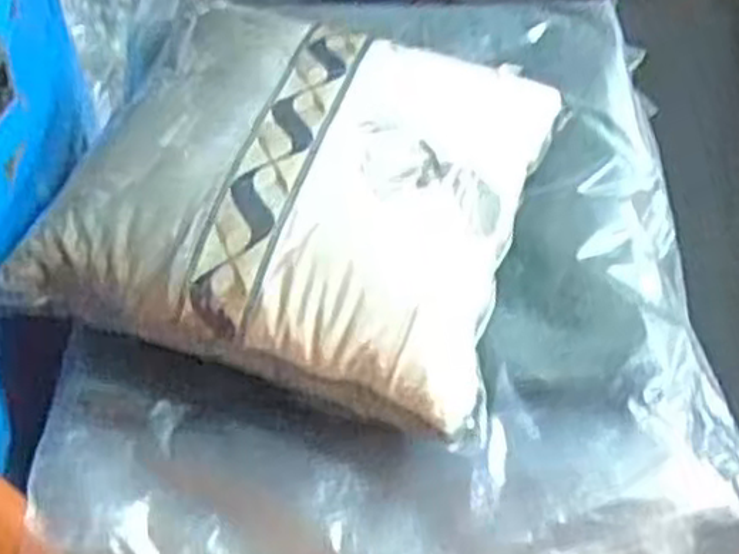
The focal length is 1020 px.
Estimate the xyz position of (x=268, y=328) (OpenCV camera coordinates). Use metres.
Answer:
(-0.075, 0.038, 0.759)

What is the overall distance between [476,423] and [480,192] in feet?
0.629

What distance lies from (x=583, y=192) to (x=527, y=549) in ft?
1.108

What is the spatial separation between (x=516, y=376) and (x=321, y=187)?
0.713 feet

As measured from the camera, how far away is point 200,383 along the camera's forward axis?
82.8cm

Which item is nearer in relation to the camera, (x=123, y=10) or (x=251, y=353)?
(x=251, y=353)

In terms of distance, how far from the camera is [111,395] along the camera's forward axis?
822 mm

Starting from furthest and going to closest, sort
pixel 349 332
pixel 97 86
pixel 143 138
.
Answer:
1. pixel 97 86
2. pixel 143 138
3. pixel 349 332

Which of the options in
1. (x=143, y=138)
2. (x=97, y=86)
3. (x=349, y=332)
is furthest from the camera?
(x=97, y=86)

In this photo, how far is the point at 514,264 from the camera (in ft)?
2.891

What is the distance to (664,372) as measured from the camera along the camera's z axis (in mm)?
798

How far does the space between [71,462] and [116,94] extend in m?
0.805

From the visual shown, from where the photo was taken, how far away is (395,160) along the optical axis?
2.649ft

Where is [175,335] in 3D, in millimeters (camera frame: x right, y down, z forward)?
(-152, 46, 800)

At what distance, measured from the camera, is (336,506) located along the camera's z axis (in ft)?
2.544

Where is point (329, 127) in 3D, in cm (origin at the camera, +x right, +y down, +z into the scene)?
(-3.2, -11.9, 80.8)

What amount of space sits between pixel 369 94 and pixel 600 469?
0.348 metres

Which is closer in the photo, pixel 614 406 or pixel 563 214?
pixel 614 406

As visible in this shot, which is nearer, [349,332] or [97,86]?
[349,332]

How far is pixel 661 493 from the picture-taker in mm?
753

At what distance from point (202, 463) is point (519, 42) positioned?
0.535 m

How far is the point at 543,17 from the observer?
105.0cm

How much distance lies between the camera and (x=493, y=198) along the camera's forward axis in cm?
84.0
